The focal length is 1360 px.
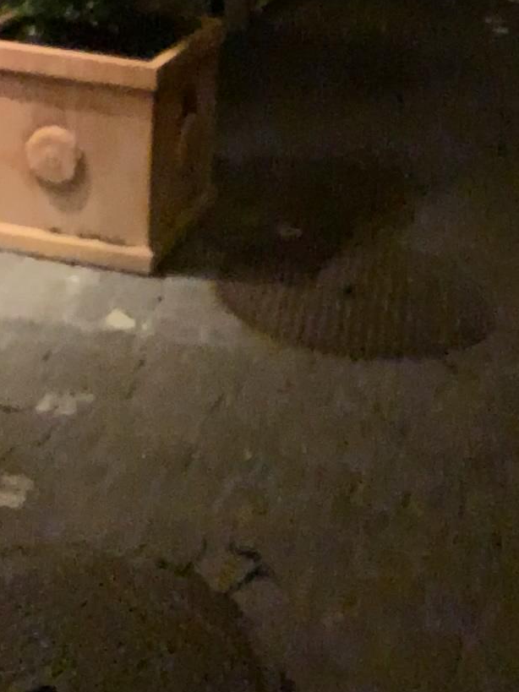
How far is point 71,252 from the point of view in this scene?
11.4ft

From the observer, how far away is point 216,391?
2933 millimetres

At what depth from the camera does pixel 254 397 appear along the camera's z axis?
9.56 ft

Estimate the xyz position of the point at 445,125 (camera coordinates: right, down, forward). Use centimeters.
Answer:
(66, -78, 477)

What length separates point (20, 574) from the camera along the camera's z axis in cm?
234

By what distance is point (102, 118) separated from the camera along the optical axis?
335 cm

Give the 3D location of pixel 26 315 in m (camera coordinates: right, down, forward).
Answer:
(-0.55, -0.07, 3.21)

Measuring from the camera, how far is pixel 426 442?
278 centimetres

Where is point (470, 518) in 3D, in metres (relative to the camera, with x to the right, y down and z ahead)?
(0.39, 0.31, 2.53)

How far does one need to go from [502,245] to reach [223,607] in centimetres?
180

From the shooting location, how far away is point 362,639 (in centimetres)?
222

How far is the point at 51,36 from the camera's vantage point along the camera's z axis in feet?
10.9

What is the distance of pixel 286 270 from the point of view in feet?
11.6
